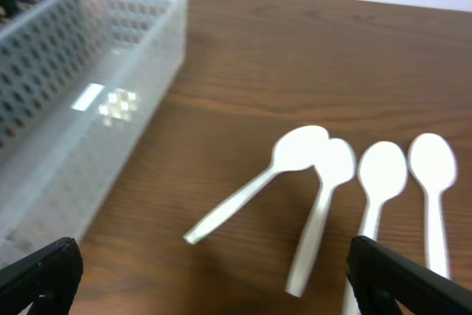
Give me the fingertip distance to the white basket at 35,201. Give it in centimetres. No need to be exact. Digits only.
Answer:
11
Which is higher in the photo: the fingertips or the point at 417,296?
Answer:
the fingertips
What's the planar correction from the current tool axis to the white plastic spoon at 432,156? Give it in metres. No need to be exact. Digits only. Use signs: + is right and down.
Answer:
[+0.22, +0.04]
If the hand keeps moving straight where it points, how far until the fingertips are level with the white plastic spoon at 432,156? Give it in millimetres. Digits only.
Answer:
184
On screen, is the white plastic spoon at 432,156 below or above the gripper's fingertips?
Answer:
above
